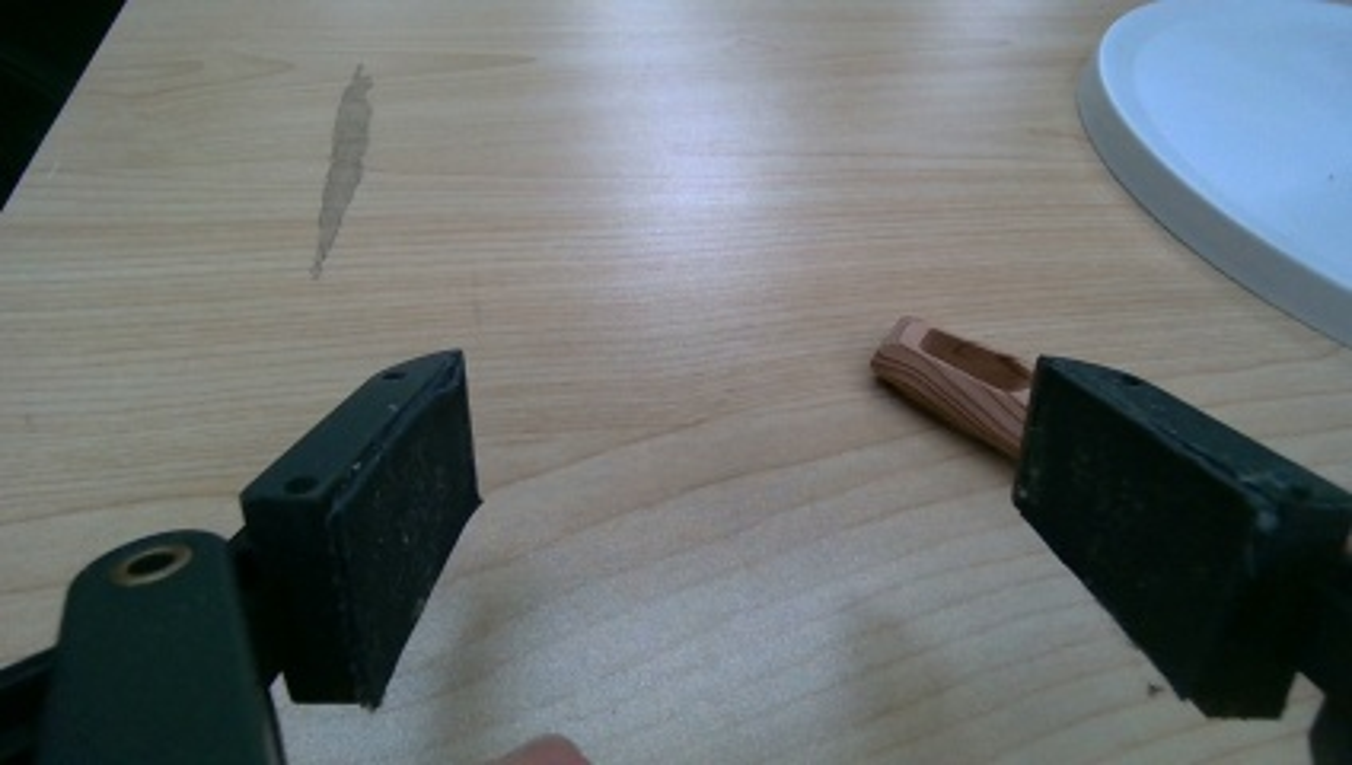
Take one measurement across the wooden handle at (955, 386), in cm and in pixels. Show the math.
True span: about 1.5 cm
Edges: (941, 415), (976, 346)
Span in pixels = sqrt((976 - 941)^2 + (415 - 346)^2) = 77 px
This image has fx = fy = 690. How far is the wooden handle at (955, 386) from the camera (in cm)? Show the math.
Depth = focal length * true span / span in pixels = 690 * 1.5 / 77 = 13.4 cm
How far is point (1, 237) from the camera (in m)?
0.156
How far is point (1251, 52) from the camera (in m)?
0.247
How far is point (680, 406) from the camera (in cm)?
14.1
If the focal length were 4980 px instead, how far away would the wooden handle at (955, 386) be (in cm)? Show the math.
Depth = focal length * true span / span in pixels = 4980 * 1.5 / 77 = 97.0 cm
